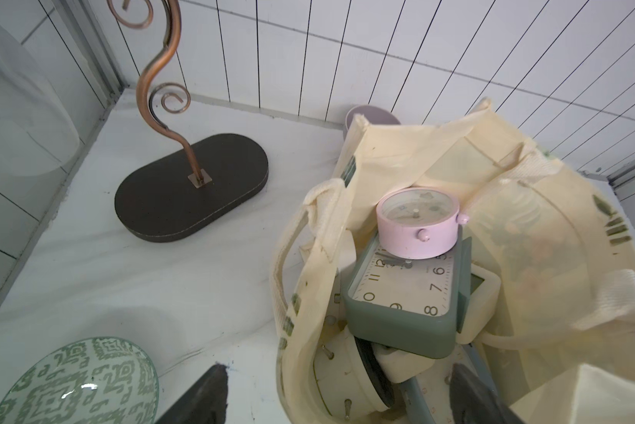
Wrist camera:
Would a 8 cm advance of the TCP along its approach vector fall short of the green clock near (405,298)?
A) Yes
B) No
A) Yes
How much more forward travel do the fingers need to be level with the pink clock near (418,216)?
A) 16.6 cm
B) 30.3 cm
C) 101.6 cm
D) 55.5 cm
A) 16.6 cm
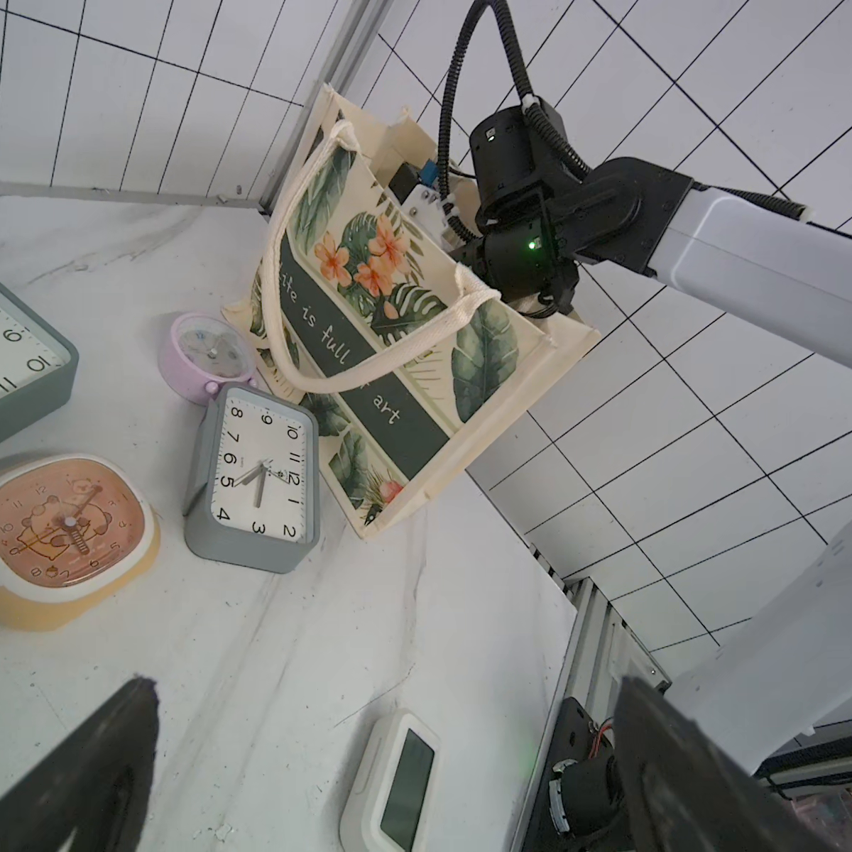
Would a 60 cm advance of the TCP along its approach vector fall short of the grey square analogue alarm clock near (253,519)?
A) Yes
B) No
B) No
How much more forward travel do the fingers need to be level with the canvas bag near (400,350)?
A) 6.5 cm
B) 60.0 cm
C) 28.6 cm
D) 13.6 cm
C) 28.6 cm
